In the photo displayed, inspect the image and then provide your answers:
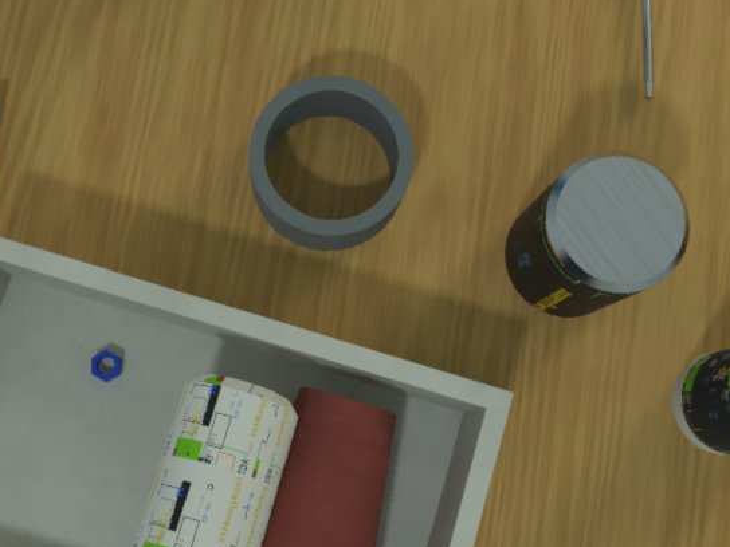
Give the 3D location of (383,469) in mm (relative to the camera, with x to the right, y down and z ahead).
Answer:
(9, 103, 556)

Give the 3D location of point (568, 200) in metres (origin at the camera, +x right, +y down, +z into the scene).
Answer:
(0.103, -0.037, 0.532)

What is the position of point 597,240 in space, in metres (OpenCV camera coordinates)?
(0.117, -0.017, 0.530)

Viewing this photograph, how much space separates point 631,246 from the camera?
0.531 m

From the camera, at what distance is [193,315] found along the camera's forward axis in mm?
544

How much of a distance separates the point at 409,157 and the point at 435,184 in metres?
0.053

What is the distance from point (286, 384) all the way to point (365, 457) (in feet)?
0.287

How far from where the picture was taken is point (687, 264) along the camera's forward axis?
2.120 ft

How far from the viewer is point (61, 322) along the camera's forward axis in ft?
1.998

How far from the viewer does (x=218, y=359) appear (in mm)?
612

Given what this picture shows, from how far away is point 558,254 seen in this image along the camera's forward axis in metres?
0.531

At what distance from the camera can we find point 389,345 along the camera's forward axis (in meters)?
0.624

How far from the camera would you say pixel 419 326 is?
0.628 meters

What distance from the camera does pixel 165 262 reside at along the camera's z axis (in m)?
0.622

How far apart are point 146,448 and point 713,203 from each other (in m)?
0.373
